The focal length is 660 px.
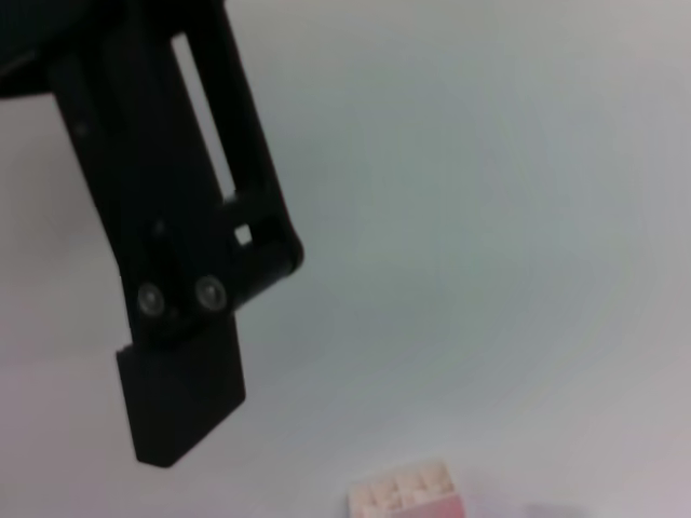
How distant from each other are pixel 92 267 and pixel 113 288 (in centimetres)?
1.1

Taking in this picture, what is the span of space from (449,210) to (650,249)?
0.205 feet

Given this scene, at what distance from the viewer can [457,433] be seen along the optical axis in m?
0.203

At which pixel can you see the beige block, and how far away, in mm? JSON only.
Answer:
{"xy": [405, 498], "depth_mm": 191}

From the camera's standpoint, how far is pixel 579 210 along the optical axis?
8.30 inches

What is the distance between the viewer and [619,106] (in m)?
0.215

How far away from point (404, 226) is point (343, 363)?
4.9 cm

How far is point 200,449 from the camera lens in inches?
8.29

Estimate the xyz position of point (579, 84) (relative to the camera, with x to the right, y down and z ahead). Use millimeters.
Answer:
(79, -59, 218)

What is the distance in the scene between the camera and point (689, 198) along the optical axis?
208 millimetres

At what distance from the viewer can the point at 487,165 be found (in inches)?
8.52

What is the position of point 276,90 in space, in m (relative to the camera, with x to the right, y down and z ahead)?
(-0.021, -0.060, 0.229)

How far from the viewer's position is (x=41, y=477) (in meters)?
0.214

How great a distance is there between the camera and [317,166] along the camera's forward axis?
0.222 metres
